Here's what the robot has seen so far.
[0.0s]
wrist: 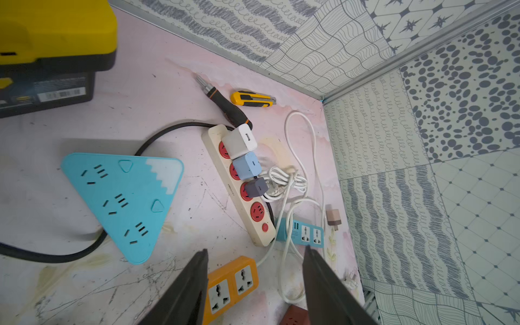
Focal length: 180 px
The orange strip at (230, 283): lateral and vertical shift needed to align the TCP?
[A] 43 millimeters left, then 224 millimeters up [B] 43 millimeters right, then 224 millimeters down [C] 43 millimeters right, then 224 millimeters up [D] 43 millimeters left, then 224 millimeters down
D
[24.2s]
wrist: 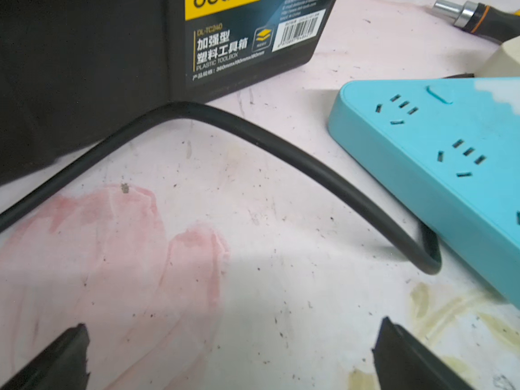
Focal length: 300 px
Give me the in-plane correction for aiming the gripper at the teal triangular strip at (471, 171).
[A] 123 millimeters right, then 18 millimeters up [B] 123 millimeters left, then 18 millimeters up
A
